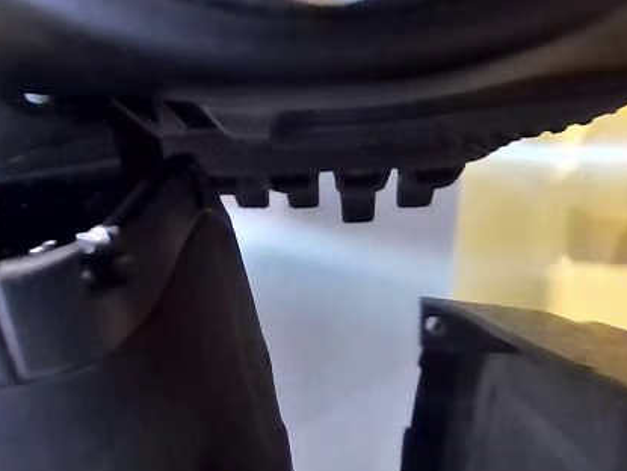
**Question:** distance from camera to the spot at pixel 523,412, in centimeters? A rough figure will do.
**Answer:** 9 centimeters.

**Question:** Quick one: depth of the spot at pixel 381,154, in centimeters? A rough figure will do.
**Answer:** 8 centimeters.

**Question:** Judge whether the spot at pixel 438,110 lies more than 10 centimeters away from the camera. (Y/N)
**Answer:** N.

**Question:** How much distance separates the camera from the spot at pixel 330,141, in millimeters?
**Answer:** 74 millimeters.

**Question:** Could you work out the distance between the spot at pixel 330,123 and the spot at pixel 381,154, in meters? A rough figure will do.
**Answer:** 0.02 meters.

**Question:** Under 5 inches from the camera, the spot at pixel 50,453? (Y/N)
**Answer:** Y.

